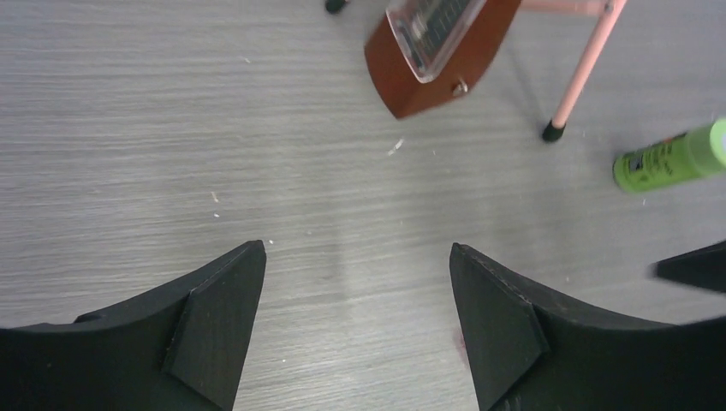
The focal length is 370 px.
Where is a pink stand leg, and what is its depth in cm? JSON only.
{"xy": [609, 17], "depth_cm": 30.6}
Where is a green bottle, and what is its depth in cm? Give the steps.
Position in the image: (687, 157)
Opposite edges: (666, 139), (682, 182)
Size in the image = √((682 − 666)² + (182 − 139)²) = 46 px
Real size ≈ 4.6 cm
Depth = focal length × real size ÷ size in the image = 370 × 4.6 ÷ 46 = 37.0 cm
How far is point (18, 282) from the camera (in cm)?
30.4
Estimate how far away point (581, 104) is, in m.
0.448
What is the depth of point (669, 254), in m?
0.431
